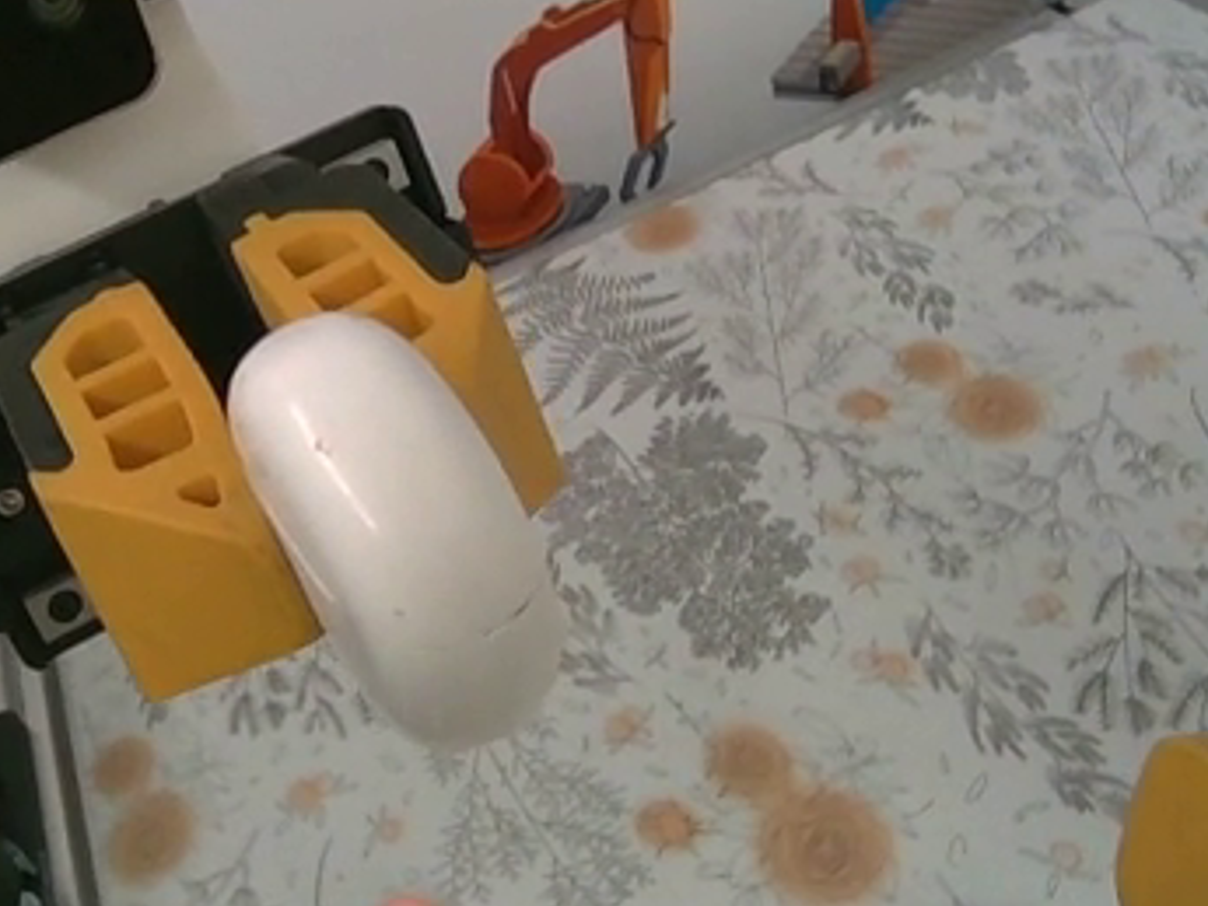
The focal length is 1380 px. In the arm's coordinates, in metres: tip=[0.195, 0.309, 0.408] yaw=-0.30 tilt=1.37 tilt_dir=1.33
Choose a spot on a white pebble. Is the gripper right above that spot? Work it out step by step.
White pebble: pixel (390, 519)
Going straight down, the gripper lands: below the picture
Error right in the picture ≈ -0.007 m
Error up in the picture ≈ 0.040 m
Picture right, in the arm's axes = (cos(yaw), sin(yaw)) = (cos(-0.30), sin(-0.30)) = (0.955, -0.296)
Picture up, in the arm's axes = (-sin(yaw), cos(yaw)) = (0.296, 0.955)
Move = error right · picture right + error up · picture up = -0.007 · (0.955, -0.296) + 0.040 · (0.296, 0.955) = (0.005, 0.040) m
Goal = tip + move = (0.195, 0.309) + (0.005, 0.040) = (0.200, 0.349) m
Length of the move = √(0.005² + 0.040²) = 0.040 m
Lined up (within 0.02 m)? 0.040 ≥ 0.02, so no
